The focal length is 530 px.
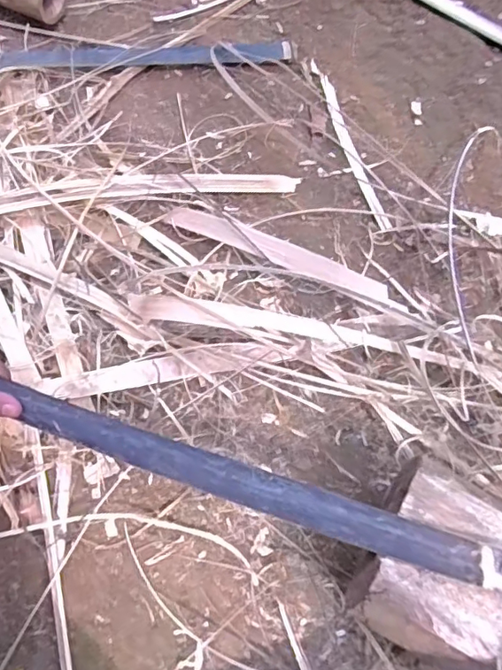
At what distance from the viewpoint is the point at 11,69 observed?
687 millimetres

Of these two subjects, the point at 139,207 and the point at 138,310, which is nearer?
the point at 138,310

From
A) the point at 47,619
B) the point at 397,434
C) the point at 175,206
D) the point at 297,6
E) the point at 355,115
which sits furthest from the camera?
the point at 297,6

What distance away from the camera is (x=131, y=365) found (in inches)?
22.43

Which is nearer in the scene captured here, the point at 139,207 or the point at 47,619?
the point at 47,619

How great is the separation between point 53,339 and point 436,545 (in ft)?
1.313

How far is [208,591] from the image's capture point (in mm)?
518

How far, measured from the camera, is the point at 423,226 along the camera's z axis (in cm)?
68.7

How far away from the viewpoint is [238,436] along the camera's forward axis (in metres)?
0.573

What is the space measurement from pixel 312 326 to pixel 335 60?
1.542 ft

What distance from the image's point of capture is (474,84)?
0.797m

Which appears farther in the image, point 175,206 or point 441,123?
point 441,123

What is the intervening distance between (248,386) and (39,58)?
1.813 feet

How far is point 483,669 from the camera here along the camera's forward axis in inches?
16.07

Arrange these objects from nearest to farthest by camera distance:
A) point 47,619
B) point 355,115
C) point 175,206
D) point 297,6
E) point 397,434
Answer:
point 47,619
point 397,434
point 175,206
point 355,115
point 297,6

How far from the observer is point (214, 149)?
0.691 meters

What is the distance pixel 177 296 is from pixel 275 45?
0.454 m

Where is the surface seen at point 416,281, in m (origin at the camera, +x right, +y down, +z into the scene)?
(0.200, -0.069, 0.673)

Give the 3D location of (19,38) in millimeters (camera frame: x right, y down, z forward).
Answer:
(-371, -476, 767)

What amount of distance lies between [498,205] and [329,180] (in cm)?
22.0

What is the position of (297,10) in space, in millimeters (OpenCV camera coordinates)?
(76, -534, 825)

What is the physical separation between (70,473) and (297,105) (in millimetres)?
570

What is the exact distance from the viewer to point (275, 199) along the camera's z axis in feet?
2.197
